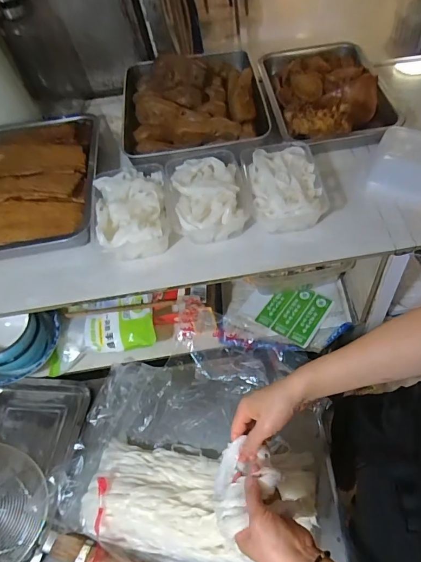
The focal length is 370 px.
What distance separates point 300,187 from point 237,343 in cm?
30.0

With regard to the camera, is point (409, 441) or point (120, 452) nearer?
point (409, 441)

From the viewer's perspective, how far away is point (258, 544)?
0.36m

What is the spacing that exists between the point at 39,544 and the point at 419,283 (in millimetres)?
800

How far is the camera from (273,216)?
0.54 m

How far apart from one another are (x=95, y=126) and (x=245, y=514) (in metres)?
0.68

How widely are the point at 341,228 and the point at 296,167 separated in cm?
11.5

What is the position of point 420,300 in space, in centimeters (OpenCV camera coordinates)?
(42.5, 4.0, 69.0)

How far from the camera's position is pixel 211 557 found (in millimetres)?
518

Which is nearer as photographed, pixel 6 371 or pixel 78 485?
pixel 78 485

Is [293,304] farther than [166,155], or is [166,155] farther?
[293,304]

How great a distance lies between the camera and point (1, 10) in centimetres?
66.8

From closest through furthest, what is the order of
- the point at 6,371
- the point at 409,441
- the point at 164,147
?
the point at 409,441 → the point at 164,147 → the point at 6,371

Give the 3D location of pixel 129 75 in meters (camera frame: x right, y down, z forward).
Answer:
(-0.144, -0.394, 0.793)

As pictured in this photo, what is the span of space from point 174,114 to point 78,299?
355 mm

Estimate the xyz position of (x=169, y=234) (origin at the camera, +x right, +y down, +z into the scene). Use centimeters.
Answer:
(-4.9, -6.2, 53.8)

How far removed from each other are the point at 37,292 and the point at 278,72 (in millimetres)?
596

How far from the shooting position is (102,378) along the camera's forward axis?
74.7 cm

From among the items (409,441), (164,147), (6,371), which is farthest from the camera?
(6,371)

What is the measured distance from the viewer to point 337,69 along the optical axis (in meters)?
0.72

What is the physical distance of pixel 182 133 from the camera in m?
0.65

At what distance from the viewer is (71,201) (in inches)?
23.87

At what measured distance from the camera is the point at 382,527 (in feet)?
1.21
